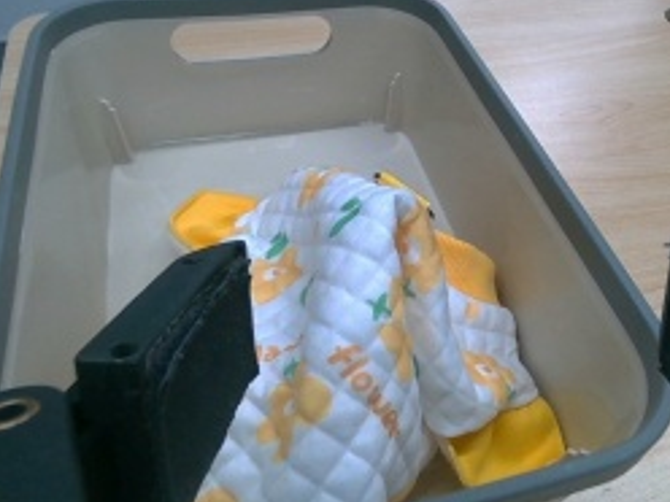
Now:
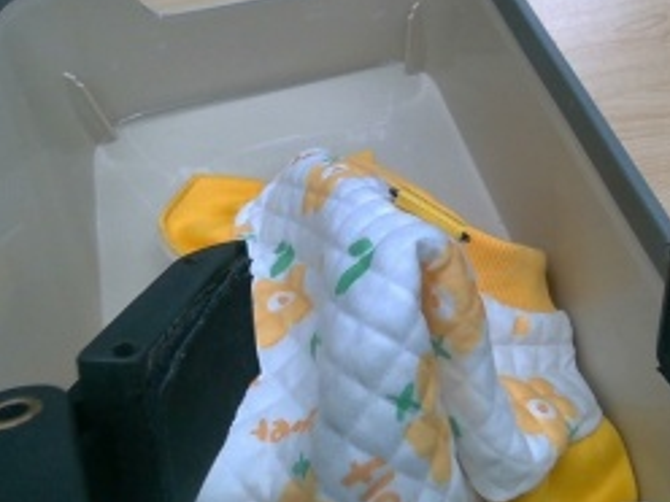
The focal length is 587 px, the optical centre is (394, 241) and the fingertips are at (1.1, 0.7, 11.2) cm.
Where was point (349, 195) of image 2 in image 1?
[340, 182]
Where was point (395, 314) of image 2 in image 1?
[376, 242]
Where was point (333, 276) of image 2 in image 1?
[327, 229]
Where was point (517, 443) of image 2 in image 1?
[465, 379]
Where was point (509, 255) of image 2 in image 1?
[465, 252]
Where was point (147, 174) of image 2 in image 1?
[158, 189]
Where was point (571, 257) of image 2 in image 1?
[516, 268]
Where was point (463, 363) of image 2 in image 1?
[425, 300]
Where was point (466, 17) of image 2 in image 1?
[437, 82]
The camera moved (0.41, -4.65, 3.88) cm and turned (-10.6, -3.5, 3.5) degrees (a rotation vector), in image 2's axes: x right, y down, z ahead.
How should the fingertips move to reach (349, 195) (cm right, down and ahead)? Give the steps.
Same point in image 1: (340, 182)
Lens distortion: small
Corrected for the turn = (340, 182) rotated by (10.6, 3.5, -3.5) degrees = (368, 72)
Shift in y = 72 - 195 = -123 px
Pixels from centre = 72 - 241 = -169 px
Depth = (focal length * move down - pixels from centre * move ahead) / shift = (587 * (-4.65) - (-169) * 3.88) / (-123) = (-2729.55 - (-655.72)) / (-123) = -2073.83 / (-123) = 16.9 cm
Right of the camera = (x - centre x) * depth / focal length = (349 - 394) * 16.9 / 587 = -1.3 cm
Down from the camera = (y - centre y) * depth / focal length = (195 - 241) * 16.9 / 587 = -1.3 cm
From the fingertips = (right, down, depth) - fingertips = (-1.3, -1.3, 16.9) - (1.1, 0.7, 11.2) = (-2.4, -2.0, 5.7) cm
If I closed now, would that point be between the fingertips? no
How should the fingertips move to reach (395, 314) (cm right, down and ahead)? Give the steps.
Same point in image 1: (376, 242)
Lens distortion: small
Corrected for the turn = (376, 242) rotated by (10.6, 3.5, -3.5) degrees = (409, 132)
Shift in y = 132 - 314 = -182 px
Pixels from centre = 132 - 241 = -109 px
Depth = (focal length * move down - pixels from centre * move ahead) / shift = (587 * (-4.65) - (-109) * 3.88) / (-182) = (-2729.55 - (-422.92)) / (-182) = -2306.63 / (-182) = 12.7 cm
Right of the camera = (x - centre x) * depth / focal length = (395 - 394) * 12.7 / 587 = 0.0 cm
Down from the camera = (y - centre y) * depth / focal length = (314 - 241) * 12.7 / 587 = 1.6 cm
From the fingertips = (right, down, depth) - fingertips = (0.0, 1.6, 12.7) - (1.1, 0.7, 11.2) = (-1.1, 0.9, 1.5) cm
If I closed now, would that point be between the fingertips? maybe
